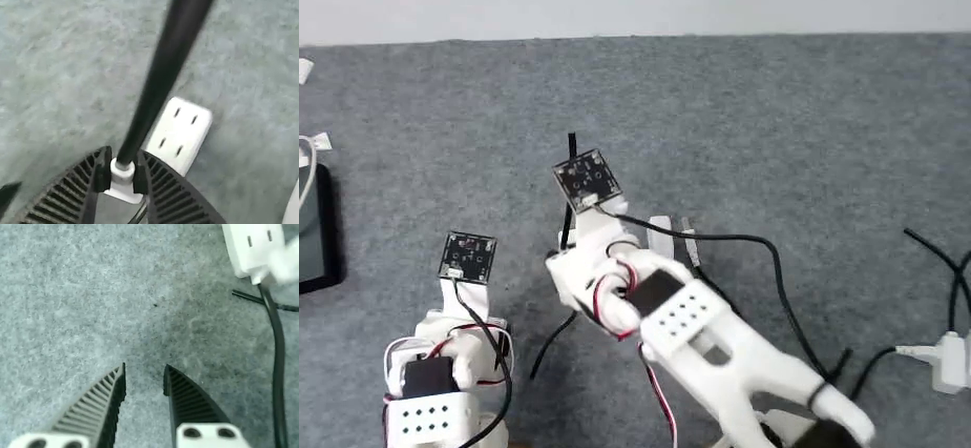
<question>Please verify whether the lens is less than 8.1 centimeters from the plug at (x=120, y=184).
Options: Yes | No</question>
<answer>No</answer>
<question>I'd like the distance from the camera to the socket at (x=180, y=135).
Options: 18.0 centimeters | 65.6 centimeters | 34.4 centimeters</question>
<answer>18.0 centimeters</answer>
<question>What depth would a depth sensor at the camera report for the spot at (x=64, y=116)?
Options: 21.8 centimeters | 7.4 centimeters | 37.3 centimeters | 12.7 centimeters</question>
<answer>21.8 centimeters</answer>
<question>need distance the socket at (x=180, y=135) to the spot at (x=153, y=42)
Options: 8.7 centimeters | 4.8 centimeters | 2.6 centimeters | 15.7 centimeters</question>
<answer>8.7 centimeters</answer>
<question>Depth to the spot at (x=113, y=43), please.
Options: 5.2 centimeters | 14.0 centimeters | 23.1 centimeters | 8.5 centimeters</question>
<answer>23.1 centimeters</answer>
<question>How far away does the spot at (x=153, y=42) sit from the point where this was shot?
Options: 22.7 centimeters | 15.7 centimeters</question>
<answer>22.7 centimeters</answer>
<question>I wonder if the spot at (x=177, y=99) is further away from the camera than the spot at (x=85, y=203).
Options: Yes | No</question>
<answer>Yes</answer>
